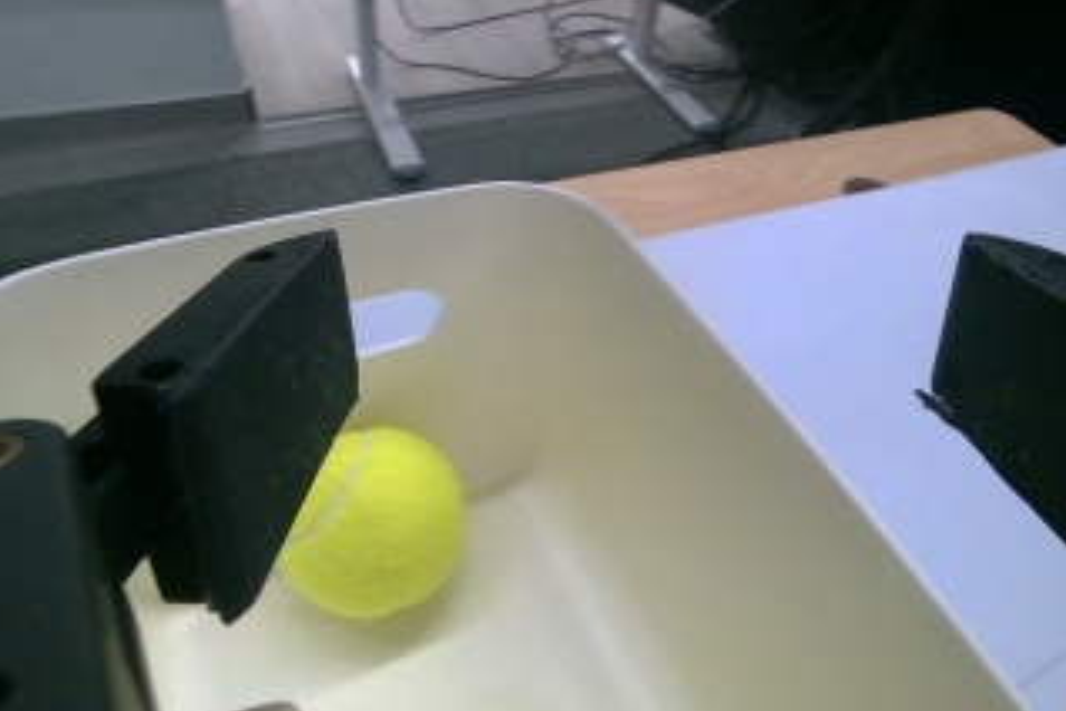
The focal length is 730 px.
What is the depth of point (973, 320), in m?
0.09
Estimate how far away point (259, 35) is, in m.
1.91
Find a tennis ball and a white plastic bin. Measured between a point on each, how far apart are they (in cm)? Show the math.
Tennis ball: at (370, 551), depth ≈ 24.4 cm
White plastic bin: at (685, 595), depth ≈ 24.4 cm
Gap in the image plane ≈ 10.7 cm
Depth gap = 24.4 − 24.4 = 0.0 cm
Straight-line distance = √(gap in the image plane² + depth gap²) = √(10.7² + 0.0²) = 10.7 cm
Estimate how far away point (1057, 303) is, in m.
0.08
